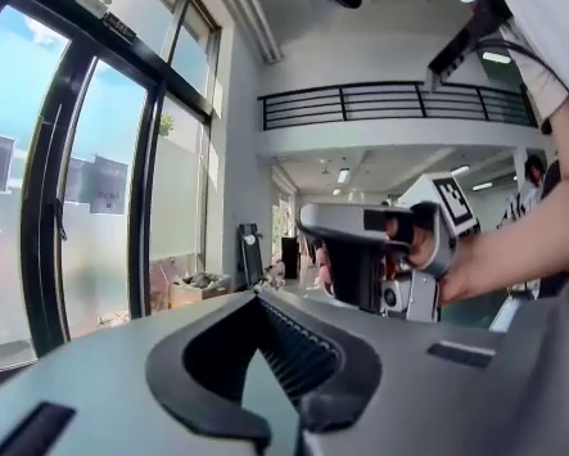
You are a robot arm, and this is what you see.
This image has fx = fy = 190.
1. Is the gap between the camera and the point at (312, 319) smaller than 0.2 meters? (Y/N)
Y.
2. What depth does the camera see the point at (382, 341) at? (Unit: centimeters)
6.5
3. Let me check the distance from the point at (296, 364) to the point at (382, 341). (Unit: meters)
0.043
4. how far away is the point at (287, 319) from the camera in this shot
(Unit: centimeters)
8.9
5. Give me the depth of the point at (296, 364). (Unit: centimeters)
8.6
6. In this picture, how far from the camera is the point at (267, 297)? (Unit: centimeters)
10.4
